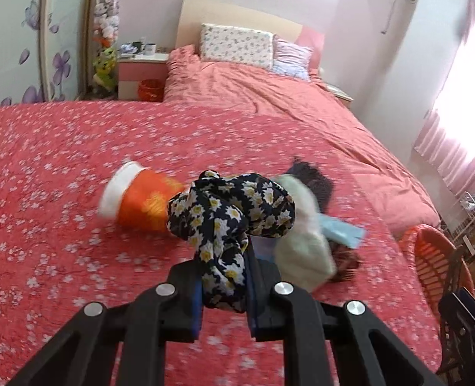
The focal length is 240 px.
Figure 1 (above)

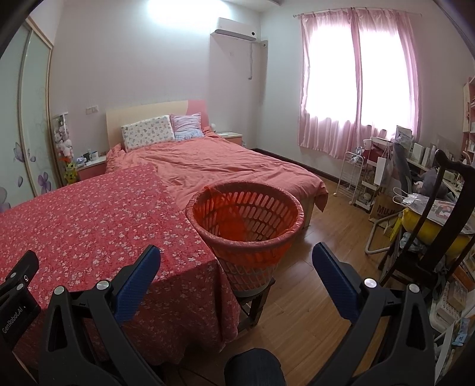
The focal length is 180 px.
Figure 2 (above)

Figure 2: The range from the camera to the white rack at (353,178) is 190.5 cm.
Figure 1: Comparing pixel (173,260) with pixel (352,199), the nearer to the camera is pixel (173,260).
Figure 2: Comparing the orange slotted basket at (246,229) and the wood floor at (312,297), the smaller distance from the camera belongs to the orange slotted basket.
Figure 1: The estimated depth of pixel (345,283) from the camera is 23.3 cm.
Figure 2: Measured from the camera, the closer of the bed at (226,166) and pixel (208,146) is the bed at (226,166).
